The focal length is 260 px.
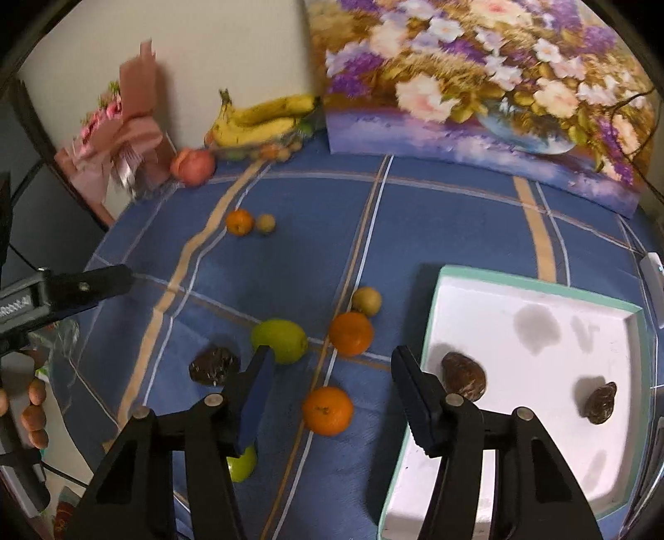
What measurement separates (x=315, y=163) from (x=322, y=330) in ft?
0.891

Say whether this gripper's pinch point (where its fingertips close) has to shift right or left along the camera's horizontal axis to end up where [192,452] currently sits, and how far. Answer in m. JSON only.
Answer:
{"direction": "left", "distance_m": 0.037}

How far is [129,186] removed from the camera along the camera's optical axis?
1.145 ft

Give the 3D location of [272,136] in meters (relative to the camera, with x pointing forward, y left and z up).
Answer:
(0.353, 0.095, 0.239)

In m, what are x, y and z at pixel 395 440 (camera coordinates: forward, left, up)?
(0.168, -0.050, -0.121)

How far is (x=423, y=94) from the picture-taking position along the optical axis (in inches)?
10.09

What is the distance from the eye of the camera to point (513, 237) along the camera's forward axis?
0.228 metres

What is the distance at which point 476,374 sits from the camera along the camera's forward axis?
154 millimetres

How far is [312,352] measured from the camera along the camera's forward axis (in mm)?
220

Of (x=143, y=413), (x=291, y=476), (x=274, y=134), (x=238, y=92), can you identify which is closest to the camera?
(x=143, y=413)

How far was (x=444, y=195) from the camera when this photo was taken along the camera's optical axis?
11.01 inches

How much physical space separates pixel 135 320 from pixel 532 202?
56.9 cm

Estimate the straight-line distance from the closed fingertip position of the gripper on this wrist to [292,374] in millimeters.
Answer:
99

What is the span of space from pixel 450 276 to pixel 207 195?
0.401 meters

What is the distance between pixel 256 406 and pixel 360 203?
0.873ft

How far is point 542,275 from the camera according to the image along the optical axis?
0.650 ft

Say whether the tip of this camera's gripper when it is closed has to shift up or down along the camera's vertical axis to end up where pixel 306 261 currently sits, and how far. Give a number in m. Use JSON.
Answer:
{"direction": "up", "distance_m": 0.062}

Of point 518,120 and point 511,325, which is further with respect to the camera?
point 518,120

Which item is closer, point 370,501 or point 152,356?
point 370,501

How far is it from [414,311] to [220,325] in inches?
7.70

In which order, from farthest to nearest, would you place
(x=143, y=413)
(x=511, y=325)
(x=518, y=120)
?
(x=518, y=120) > (x=511, y=325) > (x=143, y=413)

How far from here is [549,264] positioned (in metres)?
0.201

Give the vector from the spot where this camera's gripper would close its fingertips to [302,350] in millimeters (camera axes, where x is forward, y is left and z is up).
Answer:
(72, 24, -17)

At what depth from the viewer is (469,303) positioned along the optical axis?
8.21 inches

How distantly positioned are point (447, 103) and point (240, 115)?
13.69 inches

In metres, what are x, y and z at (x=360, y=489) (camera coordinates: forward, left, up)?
(0.151, -0.023, -0.159)

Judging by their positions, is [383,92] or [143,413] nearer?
[143,413]
